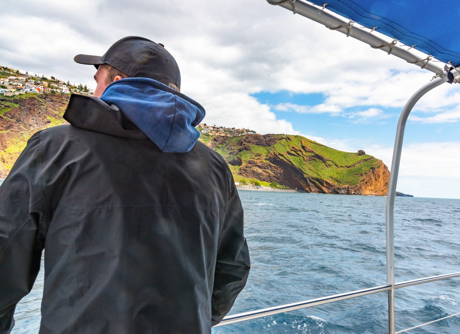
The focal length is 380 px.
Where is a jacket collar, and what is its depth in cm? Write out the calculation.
Position in the image: (100, 117)
Endpoints: (68, 105), (147, 137)
Size in pixels = sqrt((147 - 68)^2 + (137 - 105)^2) = 85 px
True size: about 18.5 cm
Depth = focal length * true size / size in pixels = 380 * 18.5 / 85 = 82.7 cm
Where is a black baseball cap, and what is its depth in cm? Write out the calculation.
Position in the image: (138, 59)
Endpoints: (76, 55), (178, 67)
Size in pixels = sqrt((178 - 76)^2 + (67 - 55)^2) = 103 px
True size: about 27.2 cm
Depth = focal length * true size / size in pixels = 380 * 27.2 / 103 = 100.3 cm
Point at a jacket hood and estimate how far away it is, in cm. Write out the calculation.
Position in the image: (157, 111)
Endpoints: (110, 84), (199, 136)
Size in pixels = sqrt((199 - 110)^2 + (136 - 84)^2) = 103 px
True size: about 23.9 cm
Depth = focal length * true size / size in pixels = 380 * 23.9 / 103 = 88.2 cm
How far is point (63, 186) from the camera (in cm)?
78.6
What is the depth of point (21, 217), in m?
0.758
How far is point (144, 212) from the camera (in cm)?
82.0
